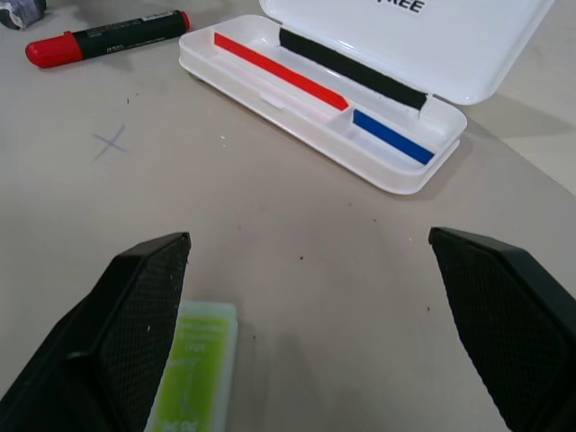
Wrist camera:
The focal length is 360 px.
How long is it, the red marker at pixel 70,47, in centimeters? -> I'd guess 12.8 cm.
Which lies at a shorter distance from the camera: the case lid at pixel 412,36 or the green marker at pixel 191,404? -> I'd say the green marker.
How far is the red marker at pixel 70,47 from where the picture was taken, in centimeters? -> Roughly 25.8 cm.
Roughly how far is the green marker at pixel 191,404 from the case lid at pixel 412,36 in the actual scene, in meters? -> Somewhere around 0.255 m.
